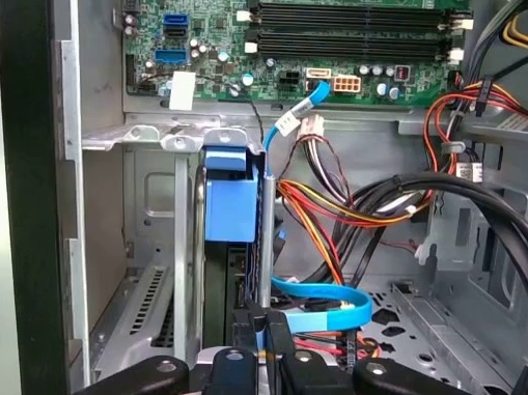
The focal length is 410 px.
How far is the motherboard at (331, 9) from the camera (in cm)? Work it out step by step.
True span ~ 24.5 cm
Endpoints: (123, 5), (469, 12)
Span in pixels = sqrt((469 - 123)**2 + (12 - 5)**2) = 346 px
Distance from the camera = focal length * true span / span in pixels = 410 * 24.5 / 346 = 29.0 cm
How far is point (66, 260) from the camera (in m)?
0.17
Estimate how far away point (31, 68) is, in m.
0.15
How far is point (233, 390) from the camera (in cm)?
9.4
